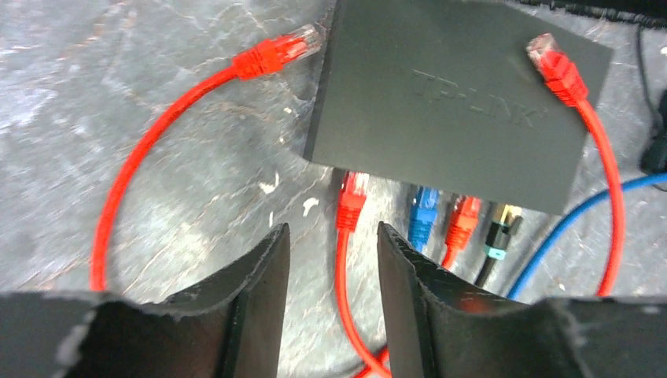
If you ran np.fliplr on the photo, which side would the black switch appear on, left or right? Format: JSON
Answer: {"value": "left"}
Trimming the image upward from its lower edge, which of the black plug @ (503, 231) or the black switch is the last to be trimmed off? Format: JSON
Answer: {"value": "the black switch"}
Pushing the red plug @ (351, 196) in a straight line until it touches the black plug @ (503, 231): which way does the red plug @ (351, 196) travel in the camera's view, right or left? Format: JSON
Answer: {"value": "right"}
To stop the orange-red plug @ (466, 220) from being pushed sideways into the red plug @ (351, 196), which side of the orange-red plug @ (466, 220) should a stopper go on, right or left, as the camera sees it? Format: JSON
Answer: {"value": "left"}
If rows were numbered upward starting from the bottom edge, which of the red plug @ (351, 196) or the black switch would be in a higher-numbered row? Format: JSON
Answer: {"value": "the black switch"}
